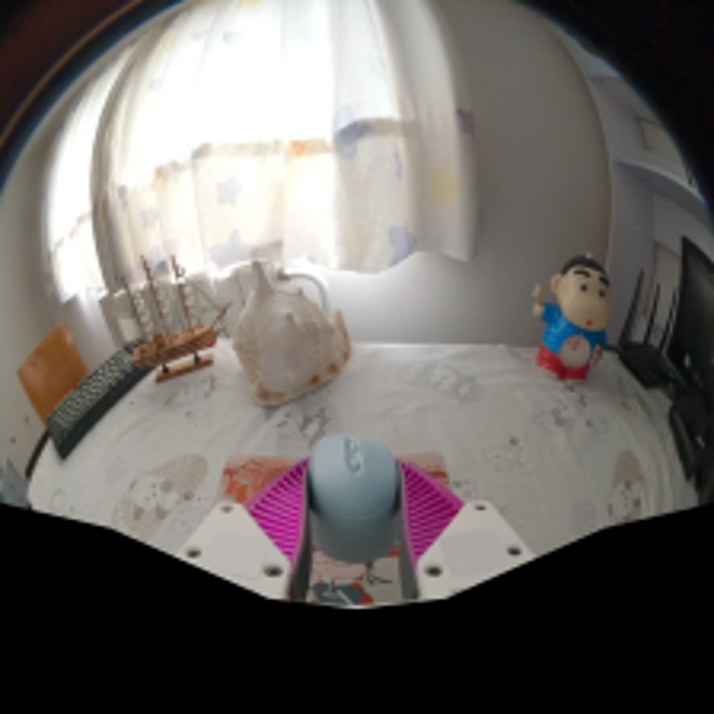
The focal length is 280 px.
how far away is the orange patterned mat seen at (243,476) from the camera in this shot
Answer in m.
0.287 m

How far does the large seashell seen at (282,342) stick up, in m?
0.135 m

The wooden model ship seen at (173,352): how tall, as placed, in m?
0.148 m

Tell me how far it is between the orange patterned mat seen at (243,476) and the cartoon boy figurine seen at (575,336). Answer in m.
0.524 m

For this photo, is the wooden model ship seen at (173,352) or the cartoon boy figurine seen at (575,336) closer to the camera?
the cartoon boy figurine

